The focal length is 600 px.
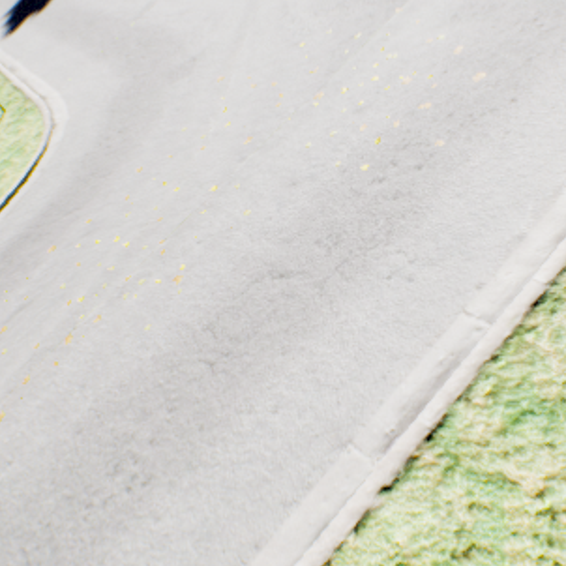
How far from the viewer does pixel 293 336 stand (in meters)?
5.59

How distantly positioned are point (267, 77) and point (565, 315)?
6.18 meters

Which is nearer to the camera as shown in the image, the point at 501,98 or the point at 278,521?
the point at 278,521

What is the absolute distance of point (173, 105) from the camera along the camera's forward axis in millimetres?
9947

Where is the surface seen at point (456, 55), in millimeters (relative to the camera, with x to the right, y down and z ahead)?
(2059, -2698, 6667)

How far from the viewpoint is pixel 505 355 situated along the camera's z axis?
4.20 meters

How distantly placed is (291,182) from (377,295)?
87.2 inches

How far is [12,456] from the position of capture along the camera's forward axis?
6.81 meters

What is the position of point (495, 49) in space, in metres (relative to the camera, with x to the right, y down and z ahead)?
(2.42, -2.65, 6.34)

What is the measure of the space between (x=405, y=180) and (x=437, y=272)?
50.5 inches

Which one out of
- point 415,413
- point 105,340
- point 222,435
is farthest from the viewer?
point 105,340

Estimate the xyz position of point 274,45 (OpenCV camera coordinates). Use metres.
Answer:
(-0.11, -3.81, 9.32)

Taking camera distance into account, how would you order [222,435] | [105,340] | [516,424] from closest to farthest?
[516,424]
[222,435]
[105,340]

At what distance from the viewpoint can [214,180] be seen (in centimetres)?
788

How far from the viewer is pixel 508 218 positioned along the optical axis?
16.3 ft

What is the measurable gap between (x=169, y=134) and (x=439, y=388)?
6502 millimetres

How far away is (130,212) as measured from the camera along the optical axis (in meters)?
8.54

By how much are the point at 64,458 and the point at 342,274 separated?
129 inches

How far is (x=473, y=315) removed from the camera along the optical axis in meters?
4.66

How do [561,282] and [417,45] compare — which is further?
[417,45]

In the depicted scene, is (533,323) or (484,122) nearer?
(533,323)

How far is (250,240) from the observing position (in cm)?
674

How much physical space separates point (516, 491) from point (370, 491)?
100 centimetres
